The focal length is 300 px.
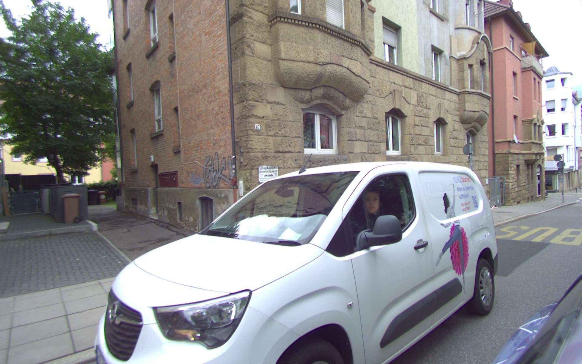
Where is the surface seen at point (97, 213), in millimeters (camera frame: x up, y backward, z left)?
(-1799, -16088, 10125)

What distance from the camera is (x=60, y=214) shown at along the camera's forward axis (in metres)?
9.88

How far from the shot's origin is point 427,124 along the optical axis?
12.9 m

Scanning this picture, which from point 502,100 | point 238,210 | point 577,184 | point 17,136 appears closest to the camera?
point 238,210

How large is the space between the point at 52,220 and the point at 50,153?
9.43 metres

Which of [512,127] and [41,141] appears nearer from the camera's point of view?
[41,141]

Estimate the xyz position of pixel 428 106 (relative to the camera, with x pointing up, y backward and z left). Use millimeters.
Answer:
(3000, -12979, -6112)

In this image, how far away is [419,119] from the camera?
40.7 feet

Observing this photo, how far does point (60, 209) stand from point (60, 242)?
9.73 feet

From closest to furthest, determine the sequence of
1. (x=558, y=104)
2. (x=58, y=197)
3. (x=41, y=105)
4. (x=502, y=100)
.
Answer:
1. (x=58, y=197)
2. (x=41, y=105)
3. (x=502, y=100)
4. (x=558, y=104)

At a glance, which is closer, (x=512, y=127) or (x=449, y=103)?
(x=449, y=103)

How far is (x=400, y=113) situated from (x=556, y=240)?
20.5 ft

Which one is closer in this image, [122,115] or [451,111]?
[451,111]

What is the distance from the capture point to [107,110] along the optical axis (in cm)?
1743

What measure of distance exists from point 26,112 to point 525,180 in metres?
33.2

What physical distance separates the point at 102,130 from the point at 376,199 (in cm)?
1812

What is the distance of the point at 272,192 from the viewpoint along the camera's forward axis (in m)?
3.55

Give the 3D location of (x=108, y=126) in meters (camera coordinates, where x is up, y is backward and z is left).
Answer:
(2.74, -16.44, 9.75)

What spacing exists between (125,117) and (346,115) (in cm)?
1205

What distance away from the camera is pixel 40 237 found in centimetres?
806

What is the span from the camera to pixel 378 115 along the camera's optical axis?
10431 millimetres

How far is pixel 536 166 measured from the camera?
1067 inches

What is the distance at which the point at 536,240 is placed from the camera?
814 cm
